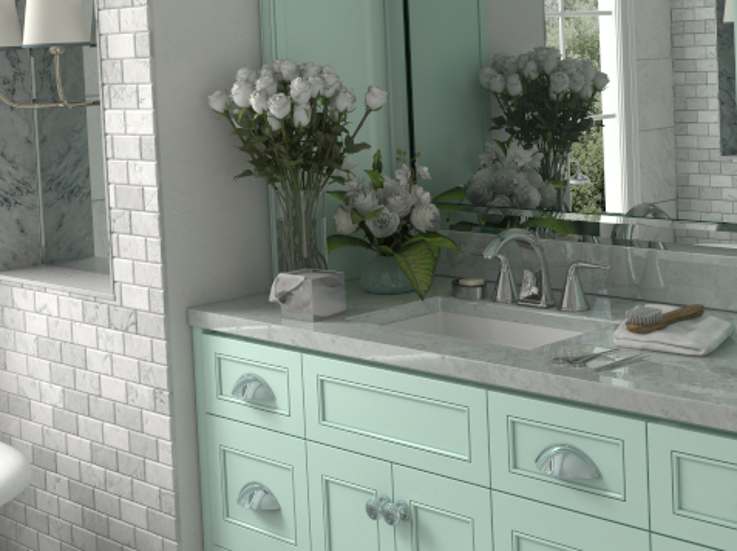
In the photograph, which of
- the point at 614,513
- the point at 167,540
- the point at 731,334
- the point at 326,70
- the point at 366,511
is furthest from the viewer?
the point at 167,540

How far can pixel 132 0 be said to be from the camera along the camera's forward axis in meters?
3.52

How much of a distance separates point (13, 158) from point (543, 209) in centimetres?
171

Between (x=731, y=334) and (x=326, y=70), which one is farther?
(x=326, y=70)

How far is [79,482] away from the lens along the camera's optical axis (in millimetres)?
4047

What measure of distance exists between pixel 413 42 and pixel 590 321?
1.08 metres

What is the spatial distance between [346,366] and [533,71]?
97 centimetres

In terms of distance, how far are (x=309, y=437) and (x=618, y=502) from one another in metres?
0.92

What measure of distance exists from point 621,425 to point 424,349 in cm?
54

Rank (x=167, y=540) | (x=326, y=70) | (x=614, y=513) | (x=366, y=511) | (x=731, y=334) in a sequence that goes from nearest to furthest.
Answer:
1. (x=614, y=513)
2. (x=731, y=334)
3. (x=366, y=511)
4. (x=326, y=70)
5. (x=167, y=540)

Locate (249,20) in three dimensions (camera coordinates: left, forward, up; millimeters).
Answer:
(325, 3698, 695)

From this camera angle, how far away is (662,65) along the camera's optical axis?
10.8 ft

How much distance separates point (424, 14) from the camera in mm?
3858

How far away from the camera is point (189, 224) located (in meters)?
3.63

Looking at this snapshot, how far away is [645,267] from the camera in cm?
341

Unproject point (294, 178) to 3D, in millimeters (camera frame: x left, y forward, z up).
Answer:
(189, 3498, 249)

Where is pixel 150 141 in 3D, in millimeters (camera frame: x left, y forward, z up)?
(563, 3543, 348)

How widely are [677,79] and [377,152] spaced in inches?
33.2

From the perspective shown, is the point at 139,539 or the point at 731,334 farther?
the point at 139,539

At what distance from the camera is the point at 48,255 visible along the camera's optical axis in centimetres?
437

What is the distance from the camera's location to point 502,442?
114 inches

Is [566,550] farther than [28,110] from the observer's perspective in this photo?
No

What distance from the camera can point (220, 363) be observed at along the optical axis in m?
3.59
